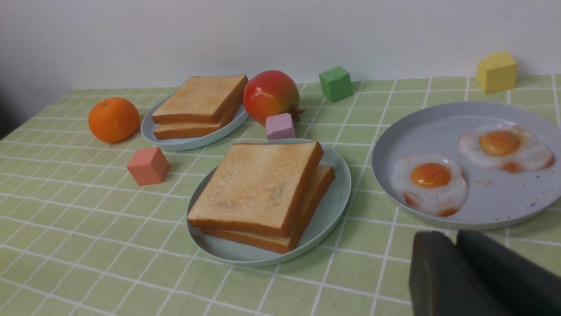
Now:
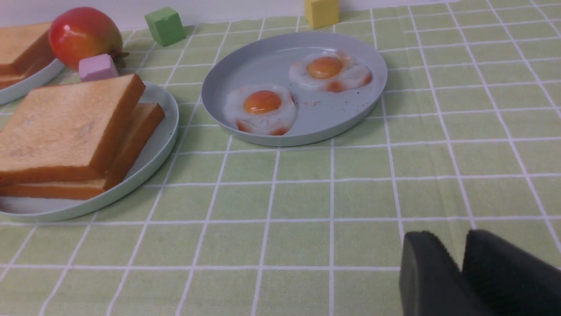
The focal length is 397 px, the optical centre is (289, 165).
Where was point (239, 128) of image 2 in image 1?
[407, 201]
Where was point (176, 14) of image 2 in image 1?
[347, 74]
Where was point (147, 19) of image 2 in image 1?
[320, 78]
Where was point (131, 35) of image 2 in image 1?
[303, 88]
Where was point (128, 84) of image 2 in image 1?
[312, 152]
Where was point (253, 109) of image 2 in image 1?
[421, 181]
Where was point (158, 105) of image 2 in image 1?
[331, 168]
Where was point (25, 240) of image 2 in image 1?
[223, 279]
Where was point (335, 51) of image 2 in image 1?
[511, 124]
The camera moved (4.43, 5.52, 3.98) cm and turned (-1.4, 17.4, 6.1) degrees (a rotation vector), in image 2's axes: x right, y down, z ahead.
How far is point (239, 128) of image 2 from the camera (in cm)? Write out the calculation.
In image 1: (407, 201)
Lens distortion: small
With the camera's turn undone = (407, 201) rotated by (1.4, -17.4, -6.1) degrees = (286, 184)
Disparity in y = 184 - 128 = 56 px
Pixels from centre = 184 - 165 = 19 px
Depth = (focal length · move down - pixels from centre · move ahead) / disparity = (397 · 5.52 - 19 · 3.98) / 56 = (2191.44 - 75.62) / 56 = 2115.82 / 56 = 37.8 cm
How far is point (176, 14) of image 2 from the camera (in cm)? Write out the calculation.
In image 1: (347, 74)
Lens distortion: small
With the camera's turn undone = (347, 74) rotated by (1.4, -17.4, -6.1) degrees = (215, 64)
Disparity in y = 64 - 14 = 50 px
Pixels from centre = 64 - 165 = -101 px
Depth = (focal length · move down - pixels from centre · move ahead) / disparity = (397 · 5.52 - (-101) · 3.98) / 50 = (2191.44 - (-401.98)) / 50 = 2593.42 / 50 = 51.9 cm
